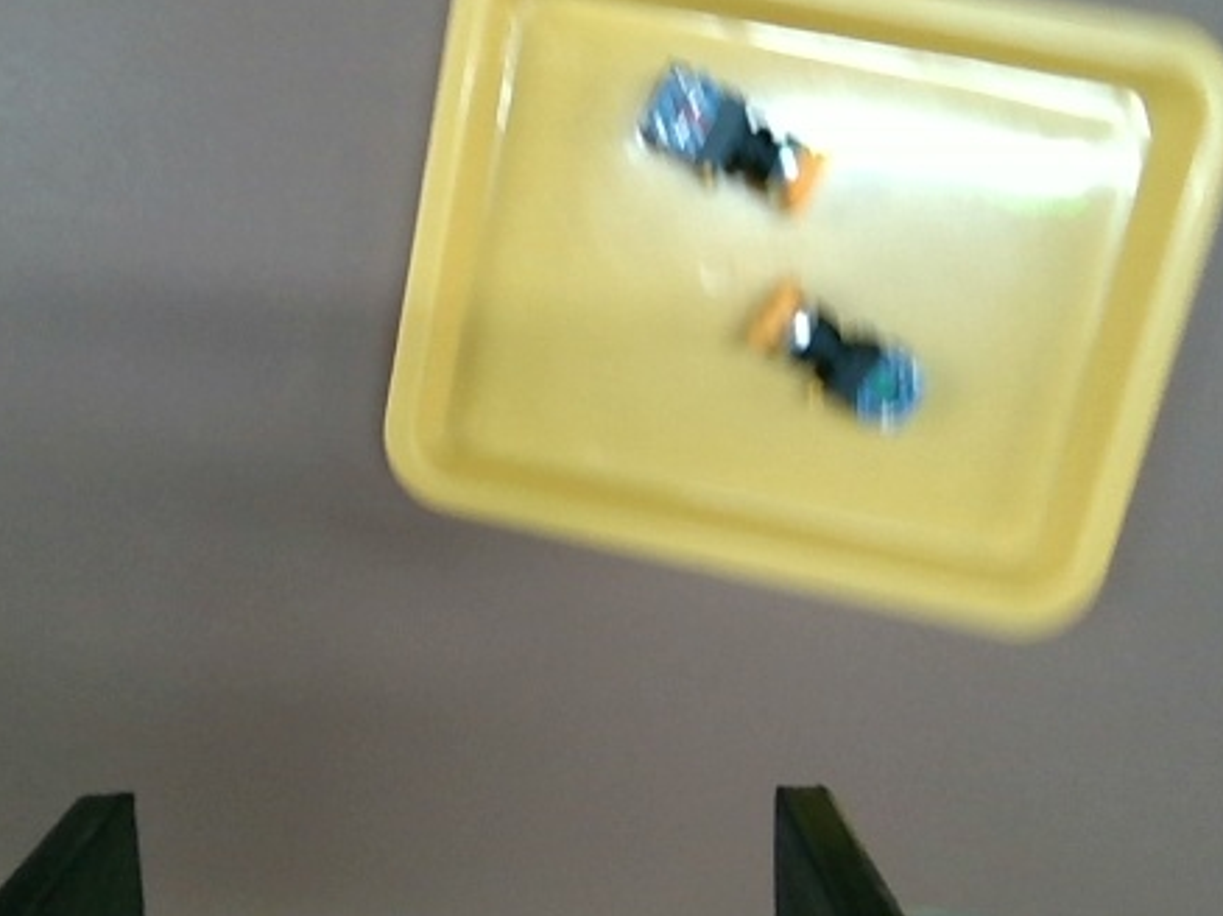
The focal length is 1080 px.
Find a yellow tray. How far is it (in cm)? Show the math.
Pixel: (1028, 152)
Opposite edges: (420, 216), (1177, 342)
Size in the image = √((1177 - 420)² + (342 - 216)²) = 767 px
True size ≈ 33.4 cm
Depth = focal length × true size / size in the image = 1080 × 33.4 / 767 = 47.0 cm
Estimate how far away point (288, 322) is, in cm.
52.9
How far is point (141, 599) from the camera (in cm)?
56.6
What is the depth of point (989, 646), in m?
0.515
